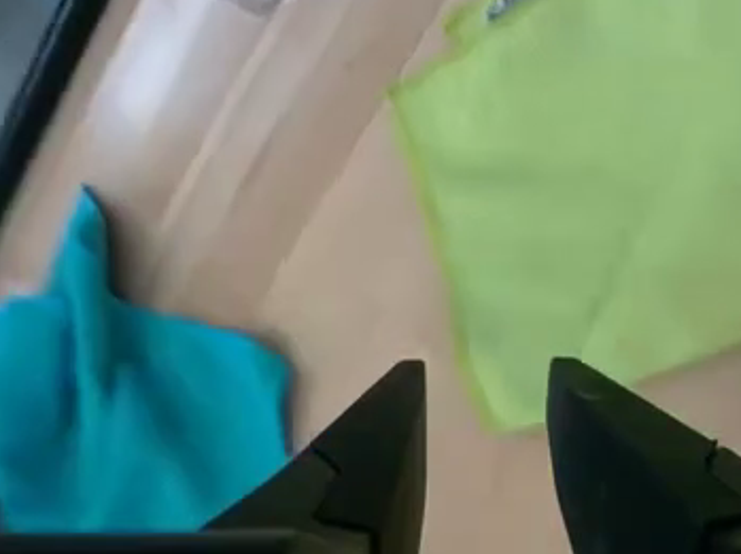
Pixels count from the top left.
In a left-right mirrored copy of this photo, which side shows the teal towel near (126, 404), right or left?
right
Which half of the photo, right or left, would you crop off to keep the lime green towel near (674, 132)?
left
